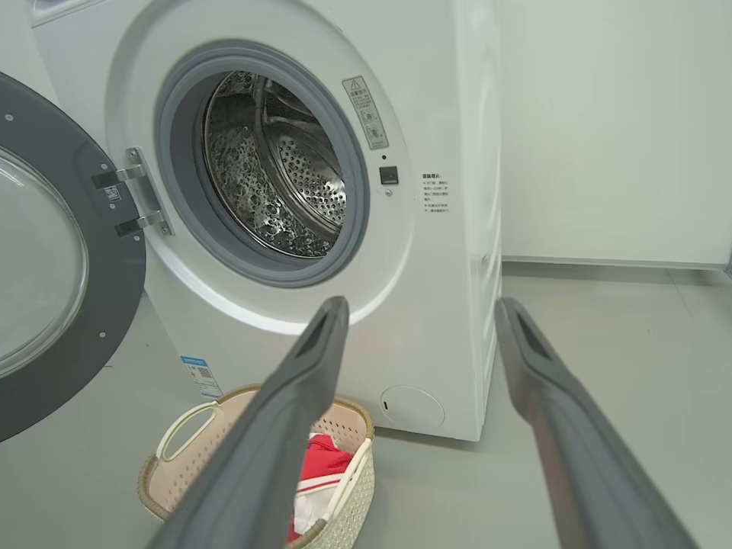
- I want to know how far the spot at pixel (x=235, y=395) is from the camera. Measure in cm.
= 64.2
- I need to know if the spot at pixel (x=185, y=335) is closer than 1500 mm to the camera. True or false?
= true
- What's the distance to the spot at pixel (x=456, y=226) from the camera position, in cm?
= 43.9
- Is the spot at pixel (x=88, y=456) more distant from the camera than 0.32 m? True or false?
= true
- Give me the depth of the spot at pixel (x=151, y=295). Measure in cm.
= 71.9
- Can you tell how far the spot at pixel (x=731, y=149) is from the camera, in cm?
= 76.1
